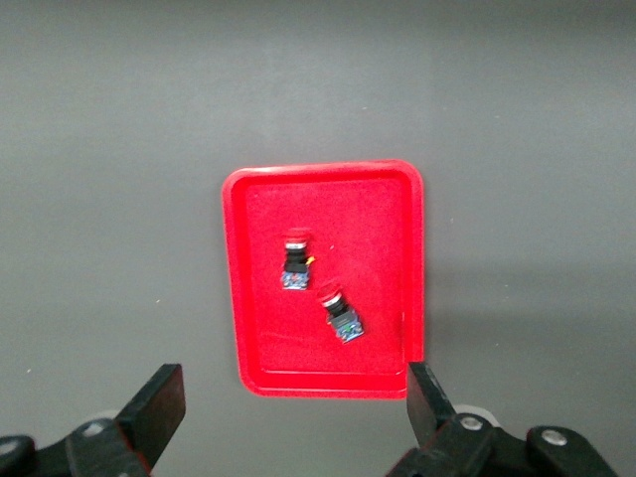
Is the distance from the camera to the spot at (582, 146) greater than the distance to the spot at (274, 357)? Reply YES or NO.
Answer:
NO
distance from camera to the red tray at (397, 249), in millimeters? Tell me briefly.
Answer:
The camera sees the red tray at (397, 249) at a depth of 534mm.
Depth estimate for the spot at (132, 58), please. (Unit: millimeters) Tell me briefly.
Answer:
Measured from the camera, the spot at (132, 58) is 531mm away.
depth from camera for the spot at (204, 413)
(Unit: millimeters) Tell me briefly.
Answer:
The spot at (204, 413) sits 620mm from the camera.
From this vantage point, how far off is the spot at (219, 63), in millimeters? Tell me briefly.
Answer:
The spot at (219, 63) has a depth from the camera of 518mm.
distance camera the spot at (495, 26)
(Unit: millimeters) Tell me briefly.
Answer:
The spot at (495, 26) lies at roughly 470mm from the camera.
